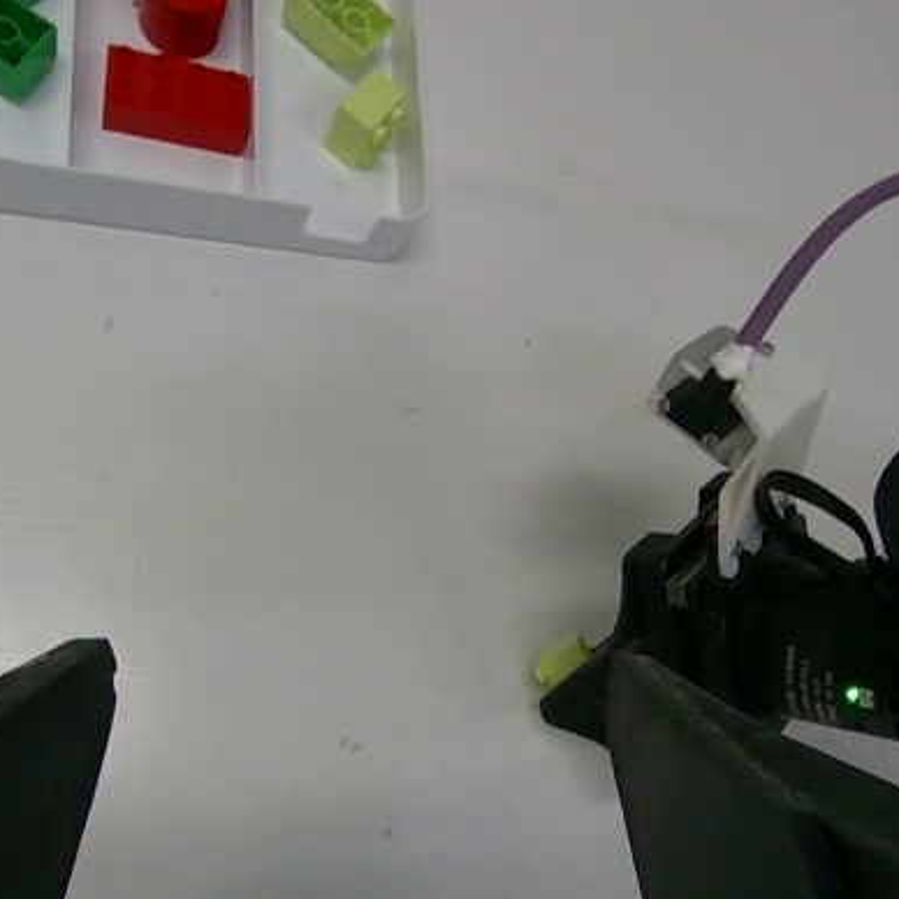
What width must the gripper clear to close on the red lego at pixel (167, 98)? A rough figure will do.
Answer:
4 centimeters
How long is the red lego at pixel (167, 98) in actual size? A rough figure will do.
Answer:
6 centimeters
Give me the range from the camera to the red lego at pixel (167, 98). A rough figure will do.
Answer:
40 centimeters
